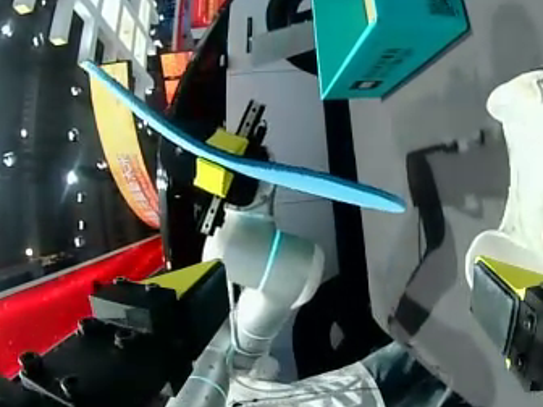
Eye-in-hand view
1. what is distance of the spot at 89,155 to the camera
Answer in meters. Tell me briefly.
Its depth is about 6.2 meters.
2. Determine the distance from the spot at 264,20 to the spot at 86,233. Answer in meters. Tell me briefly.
It's about 5.7 meters.
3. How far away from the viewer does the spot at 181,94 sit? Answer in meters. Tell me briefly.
I'd say 2.6 meters.
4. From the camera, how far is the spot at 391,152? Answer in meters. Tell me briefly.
Estimated at 0.7 meters.
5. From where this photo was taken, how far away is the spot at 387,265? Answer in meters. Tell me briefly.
Depth: 0.8 meters.
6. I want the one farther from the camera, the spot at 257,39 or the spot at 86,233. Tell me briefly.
The spot at 86,233 is more distant.
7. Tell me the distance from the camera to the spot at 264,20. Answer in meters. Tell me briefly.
I'd say 2.6 meters.
